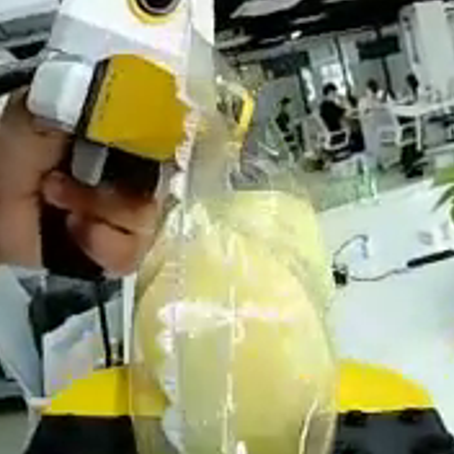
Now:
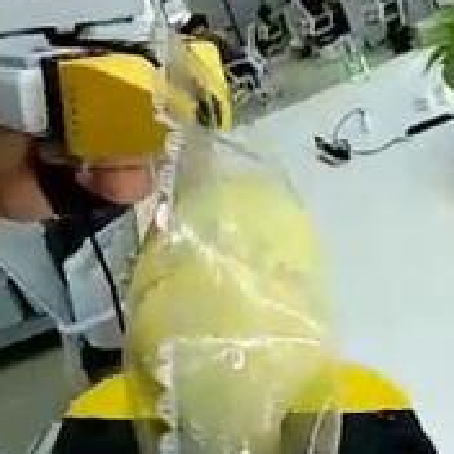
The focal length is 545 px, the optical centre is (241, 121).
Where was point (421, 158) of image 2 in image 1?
[418, 293]
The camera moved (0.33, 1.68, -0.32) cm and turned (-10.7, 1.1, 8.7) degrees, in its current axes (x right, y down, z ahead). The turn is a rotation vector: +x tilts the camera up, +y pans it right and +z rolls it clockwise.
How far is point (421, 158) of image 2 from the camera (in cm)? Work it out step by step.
Same point in image 1: (418, 293)
Lens distortion: too large to triangulate
Depth by eye ≈ 101.2 cm
